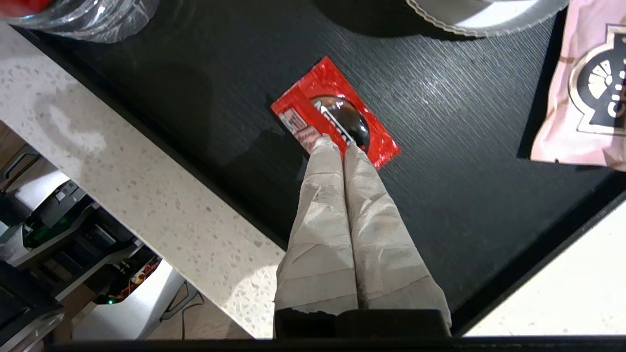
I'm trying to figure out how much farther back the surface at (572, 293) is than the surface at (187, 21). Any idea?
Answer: about 1.9 inches
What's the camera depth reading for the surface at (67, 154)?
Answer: about 6.8 inches
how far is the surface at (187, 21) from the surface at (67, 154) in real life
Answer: about 4.0 inches
